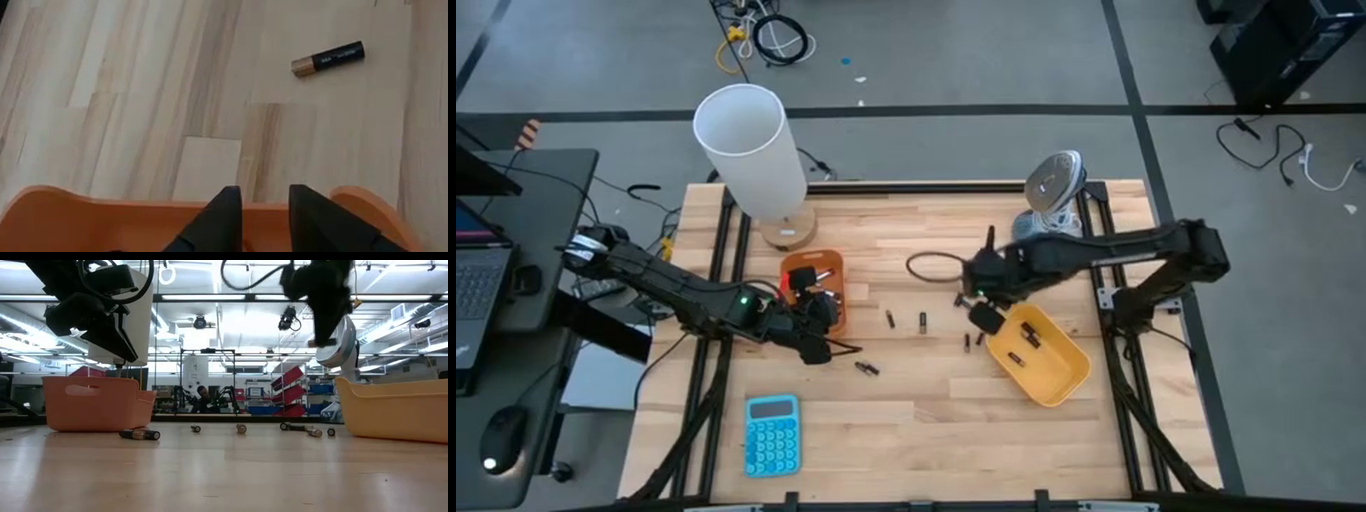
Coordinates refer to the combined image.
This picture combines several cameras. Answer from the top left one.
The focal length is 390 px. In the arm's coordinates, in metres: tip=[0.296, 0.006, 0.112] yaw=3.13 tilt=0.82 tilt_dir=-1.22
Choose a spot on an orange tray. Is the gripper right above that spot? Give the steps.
Orange tray: at (54, 232)
Spot straight below the gripper: (322, 250)
Error right in the image ≈ -0.141 m
Error up in the image ≈ 0.011 m
Image right, in the arm's axes = (cos(yaw), sin(yaw)) = (cos(3.13), sin(3.13)) = (-1.000, 0.012)
Image up, in the arm's axes = (-sin(yaw), cos(yaw)) = (-0.012, -1.000)
Move = error right × image right + error up × image up = -0.141 × (-1.000, 0.012) + 0.011 × (-0.012, -1.000) = (0.141, -0.013) m
New position = tip + move = (0.296, 0.006) + (0.141, -0.013) = (0.437, -0.007) m
Length of the move = √(0.141² + (-0.013)²) = 0.142 m
Lined up (within 0.02 m)? 0.142 ≥ 0.02, so no
